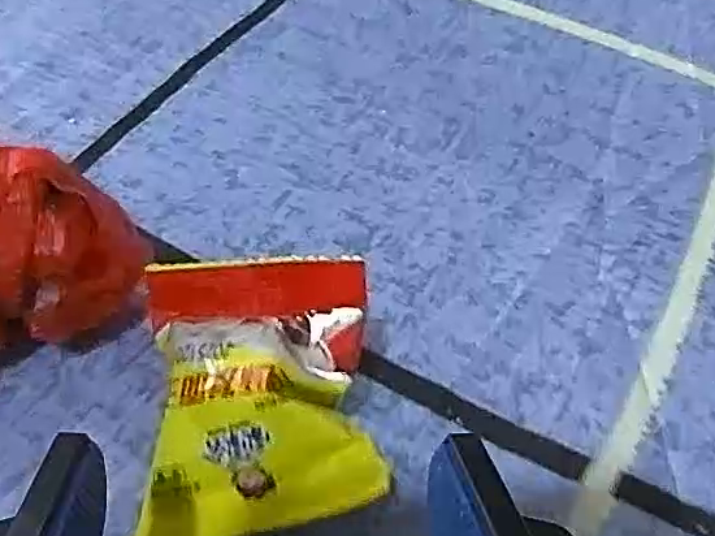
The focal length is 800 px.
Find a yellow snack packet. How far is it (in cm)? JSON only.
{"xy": [261, 342], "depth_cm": 15.4}
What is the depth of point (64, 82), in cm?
26.4
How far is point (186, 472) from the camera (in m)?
0.153
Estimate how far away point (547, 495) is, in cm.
15.4
